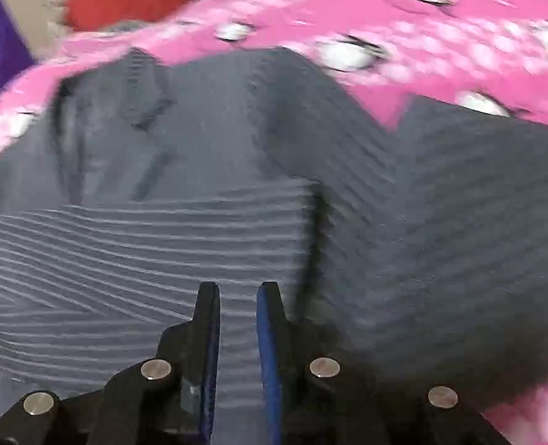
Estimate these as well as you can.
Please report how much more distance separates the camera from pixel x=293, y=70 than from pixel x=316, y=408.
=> Looks like 0.164 m.
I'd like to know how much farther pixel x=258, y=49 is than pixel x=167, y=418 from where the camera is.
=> 0.187 m.
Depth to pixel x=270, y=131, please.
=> Maybe 0.233 m.
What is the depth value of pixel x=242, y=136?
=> About 0.245 m.
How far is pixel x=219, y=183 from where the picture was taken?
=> 0.246 m from the camera.
